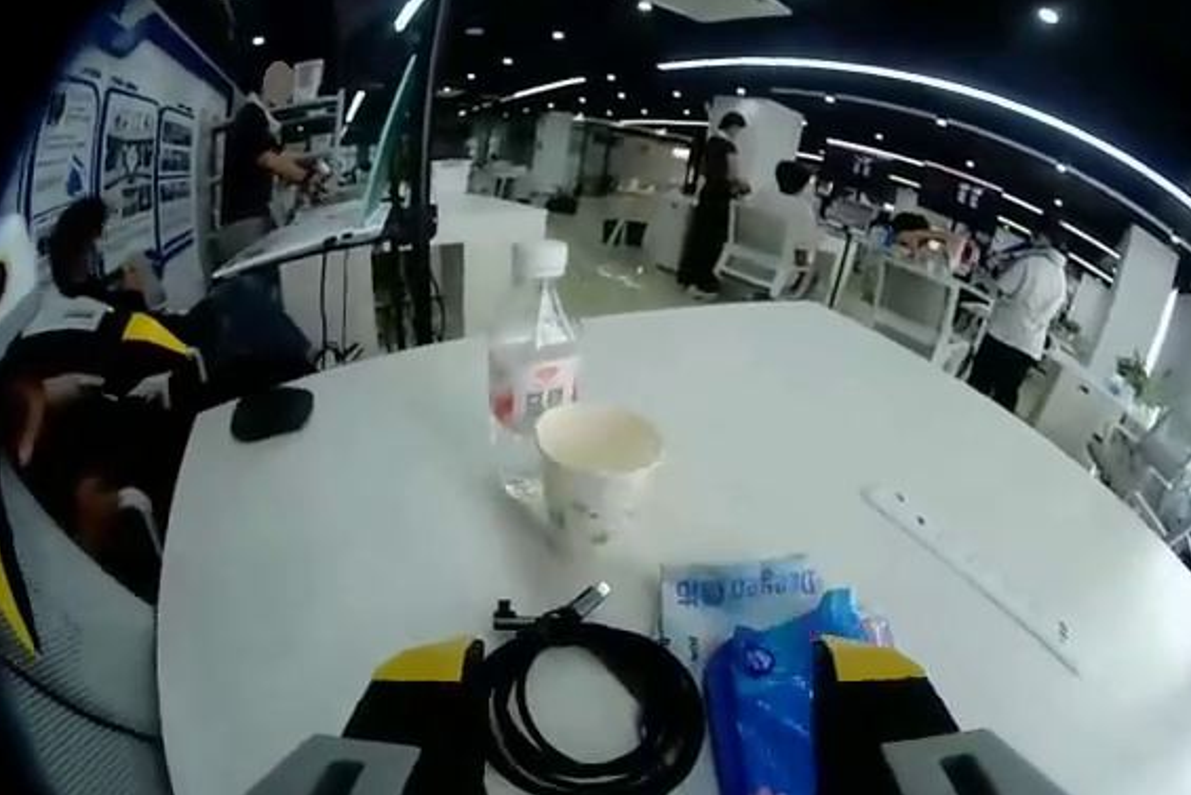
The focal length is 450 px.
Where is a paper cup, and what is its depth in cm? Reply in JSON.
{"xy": [601, 452], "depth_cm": 25.8}
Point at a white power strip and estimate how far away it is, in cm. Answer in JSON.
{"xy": [901, 509], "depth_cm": 36.9}
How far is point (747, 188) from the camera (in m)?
2.783
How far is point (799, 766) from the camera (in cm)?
15.5
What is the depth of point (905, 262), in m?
1.703
